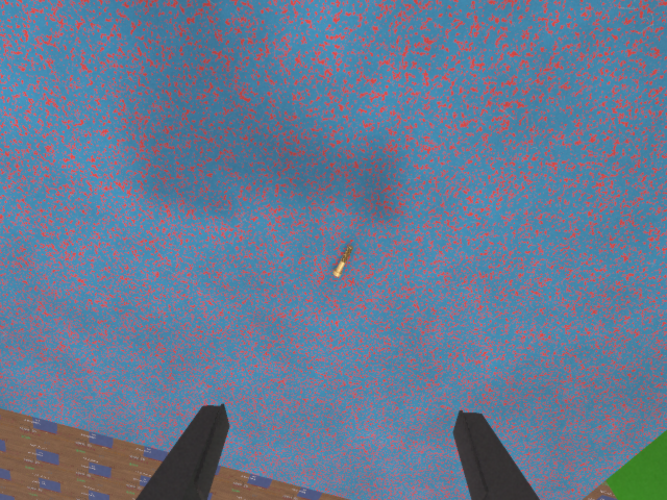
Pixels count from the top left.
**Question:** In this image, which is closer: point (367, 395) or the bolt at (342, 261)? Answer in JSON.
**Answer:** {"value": "bolt at (342, 261)"}

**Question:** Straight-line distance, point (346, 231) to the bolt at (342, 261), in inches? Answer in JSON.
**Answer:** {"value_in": 0.8}

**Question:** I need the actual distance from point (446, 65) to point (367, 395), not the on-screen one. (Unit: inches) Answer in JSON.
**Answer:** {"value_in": 9.8}

